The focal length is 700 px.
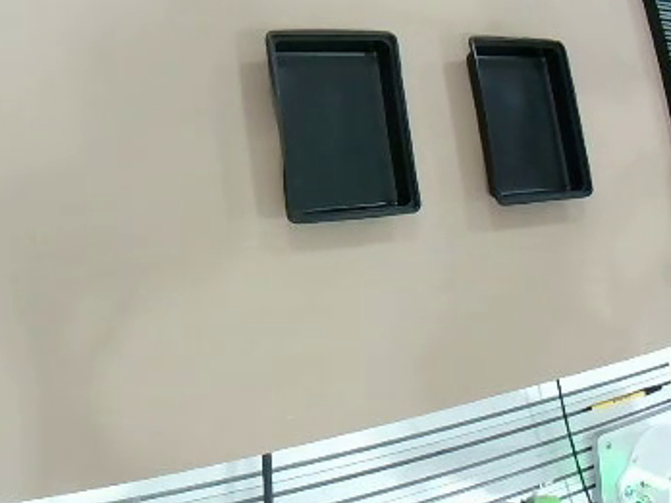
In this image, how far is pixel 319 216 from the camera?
0.648 meters

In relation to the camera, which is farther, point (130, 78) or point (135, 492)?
point (135, 492)

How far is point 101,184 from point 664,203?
27.47 inches

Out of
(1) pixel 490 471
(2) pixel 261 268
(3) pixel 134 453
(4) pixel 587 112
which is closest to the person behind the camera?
(3) pixel 134 453

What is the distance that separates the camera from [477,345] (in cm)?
73.2

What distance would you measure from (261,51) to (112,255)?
24.8cm

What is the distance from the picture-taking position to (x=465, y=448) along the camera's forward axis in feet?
2.850

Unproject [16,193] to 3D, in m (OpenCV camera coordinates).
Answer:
(-0.285, -0.055, 0.577)

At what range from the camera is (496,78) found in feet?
2.522

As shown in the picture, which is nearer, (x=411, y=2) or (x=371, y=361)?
(x=371, y=361)

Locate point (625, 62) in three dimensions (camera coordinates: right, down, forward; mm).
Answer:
(387, -258, 855)

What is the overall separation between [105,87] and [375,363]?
37.5cm

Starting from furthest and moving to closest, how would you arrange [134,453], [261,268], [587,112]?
[587,112]
[261,268]
[134,453]

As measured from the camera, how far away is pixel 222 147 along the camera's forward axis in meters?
0.651

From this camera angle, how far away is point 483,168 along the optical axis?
75.4 cm

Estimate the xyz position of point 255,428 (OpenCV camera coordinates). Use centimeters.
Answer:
(-7.6, 16.7, 63.7)

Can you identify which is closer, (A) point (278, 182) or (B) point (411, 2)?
(A) point (278, 182)

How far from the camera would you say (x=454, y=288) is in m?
0.727

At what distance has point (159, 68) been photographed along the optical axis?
63.3 centimetres

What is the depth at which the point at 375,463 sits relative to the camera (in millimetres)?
821

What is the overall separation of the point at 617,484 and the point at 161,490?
665 mm

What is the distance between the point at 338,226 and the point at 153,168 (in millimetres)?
189

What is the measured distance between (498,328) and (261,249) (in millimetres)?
278
